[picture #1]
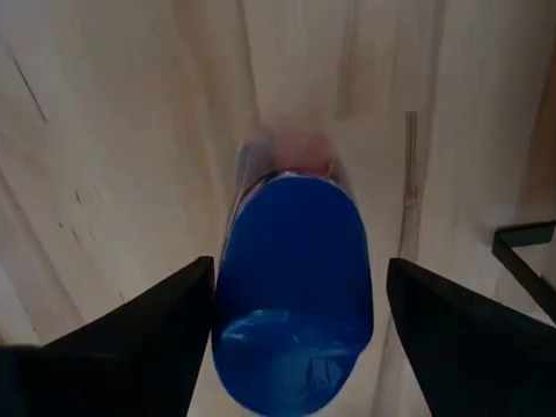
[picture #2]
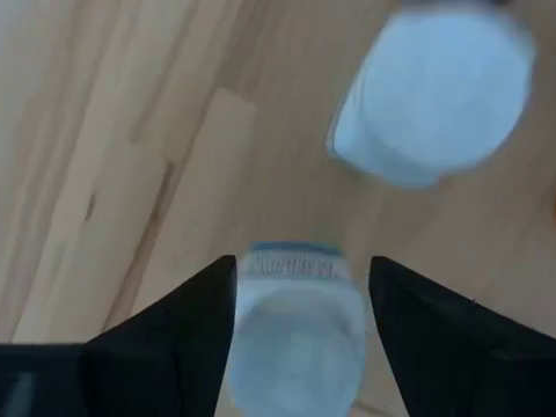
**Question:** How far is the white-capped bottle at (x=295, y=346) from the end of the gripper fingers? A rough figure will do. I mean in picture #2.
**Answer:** The gap between the jaw tips and the white-capped bottle at (x=295, y=346) is about 2 cm.

